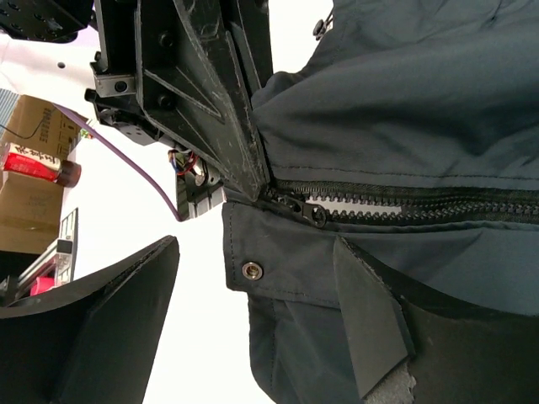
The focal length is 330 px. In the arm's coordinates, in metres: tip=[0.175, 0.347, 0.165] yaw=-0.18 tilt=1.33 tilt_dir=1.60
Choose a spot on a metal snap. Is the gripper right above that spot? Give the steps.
Metal snap: pixel (251, 270)
Going straight down, the gripper lands at: (281, 251)
Error right in the picture ≈ -0.019 m
Error up in the picture ≈ -0.008 m
Picture right, in the arm's axes = (cos(yaw), sin(yaw)) = (cos(-0.18), sin(-0.18)) = (0.984, -0.179)
Picture up, in the arm's axes = (-sin(yaw), cos(yaw)) = (0.179, 0.984)
Move = error right × picture right + error up × picture up = -0.019 × (0.984, -0.179) + (-0.008) × (0.179, 0.984) = (-0.020, -0.004) m
New position = tip + move = (0.175, 0.347) + (-0.020, -0.004) = (0.155, 0.343) m
Length of the move = √((-0.020)² + (-0.004)²) = 0.02040 m
Lined up (within 0.02 m)? 0.02040 ≥ 0.02, so no
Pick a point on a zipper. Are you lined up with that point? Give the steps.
Zipper: pixel (421, 207)
Going straight down, the gripper lands at: (281, 251)
Error right in the picture ≈ 0.062 m
Error up in the picture ≈ 0.014 m
Picture right, in the arm's axes = (cos(yaw), sin(yaw)) = (cos(-0.18), sin(-0.18)) = (0.984, -0.179)
Picture up, in the arm's axes = (-sin(yaw), cos(yaw)) = (0.179, 0.984)
Move = error right × picture right + error up × picture up = 0.062 × (0.984, -0.179) + 0.014 × (0.179, 0.984) = (0.064, 0.003) m
New position = tip + move = (0.175, 0.347) + (0.064, 0.003) = (0.239, 0.350) m
Length of the move = √(0.064² + 0.003²) = 0.064 m
Lined up (within 0.02 m)? 0.064 ≥ 0.02, so no
